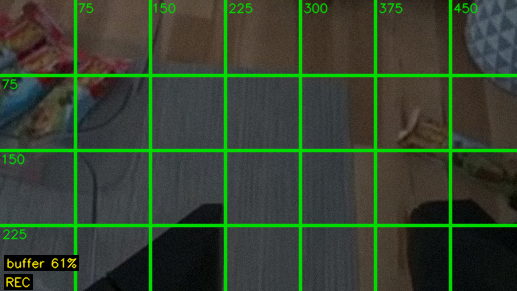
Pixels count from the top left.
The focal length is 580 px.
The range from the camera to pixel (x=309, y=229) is 45.1 cm.
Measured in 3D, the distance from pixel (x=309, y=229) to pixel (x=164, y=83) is 18.1 cm.
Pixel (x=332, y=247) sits 44.6 cm from the camera.
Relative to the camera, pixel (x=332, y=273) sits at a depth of 43.5 cm.
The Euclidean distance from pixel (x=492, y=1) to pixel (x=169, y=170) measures 32.0 cm.
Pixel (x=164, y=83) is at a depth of 50.9 cm.
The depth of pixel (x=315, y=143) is 49.2 cm.
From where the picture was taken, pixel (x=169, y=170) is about 46.7 cm away.
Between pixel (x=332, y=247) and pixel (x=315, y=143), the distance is 9.3 cm.
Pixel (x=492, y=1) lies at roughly 50.8 cm from the camera.
